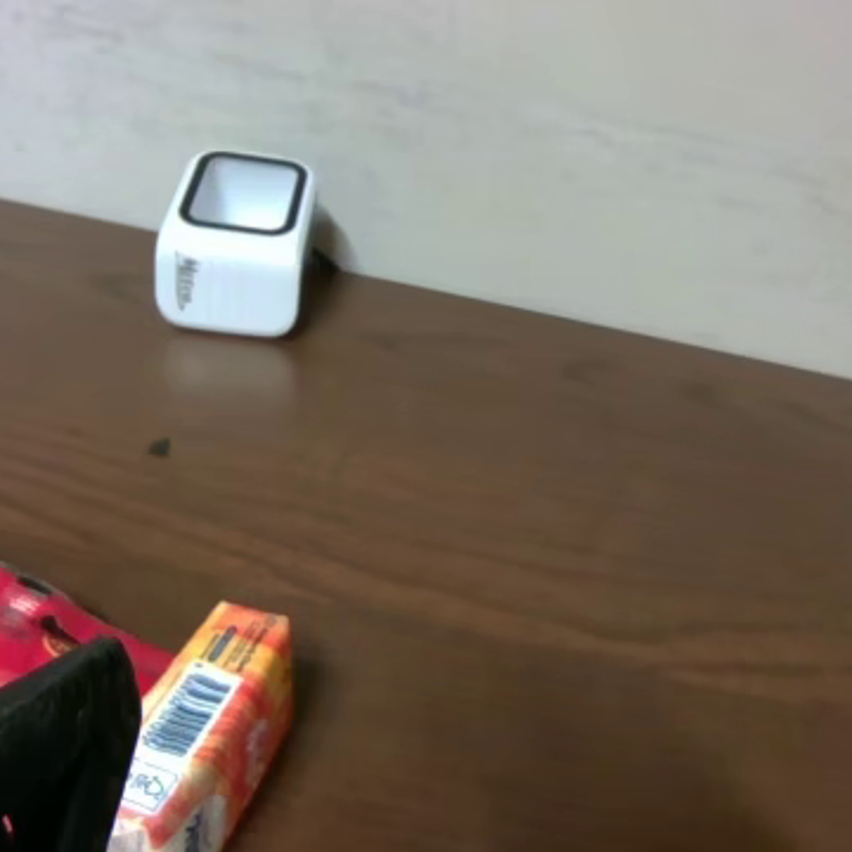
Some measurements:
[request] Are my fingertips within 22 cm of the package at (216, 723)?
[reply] yes
